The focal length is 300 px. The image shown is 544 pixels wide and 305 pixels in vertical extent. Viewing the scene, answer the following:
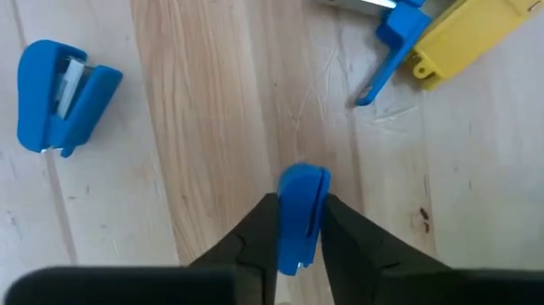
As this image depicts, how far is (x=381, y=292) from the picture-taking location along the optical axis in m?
0.06

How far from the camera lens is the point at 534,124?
0.369 ft

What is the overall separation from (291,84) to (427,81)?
0.05m

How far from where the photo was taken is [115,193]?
123 mm

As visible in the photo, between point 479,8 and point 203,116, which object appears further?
point 203,116

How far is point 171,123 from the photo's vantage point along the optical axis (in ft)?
0.39

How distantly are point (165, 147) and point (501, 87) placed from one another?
0.13 meters

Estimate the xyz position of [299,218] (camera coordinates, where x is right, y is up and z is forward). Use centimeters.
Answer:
(0.9, -2.2, 10.2)

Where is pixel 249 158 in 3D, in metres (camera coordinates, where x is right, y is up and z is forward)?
(-0.009, -0.002, 0.119)

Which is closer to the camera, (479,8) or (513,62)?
(479,8)

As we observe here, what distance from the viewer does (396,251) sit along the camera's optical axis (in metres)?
0.06

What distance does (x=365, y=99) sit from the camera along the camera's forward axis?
0.10 meters

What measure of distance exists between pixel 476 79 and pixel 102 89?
13.8 cm

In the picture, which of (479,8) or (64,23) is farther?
(64,23)

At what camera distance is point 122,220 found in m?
0.12

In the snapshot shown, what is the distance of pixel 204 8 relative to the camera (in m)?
0.11

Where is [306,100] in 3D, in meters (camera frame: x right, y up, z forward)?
(0.013, 0.020, 0.115)

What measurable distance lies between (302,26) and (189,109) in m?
0.05

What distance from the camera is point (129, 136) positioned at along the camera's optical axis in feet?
0.39

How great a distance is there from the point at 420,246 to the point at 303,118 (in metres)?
0.07
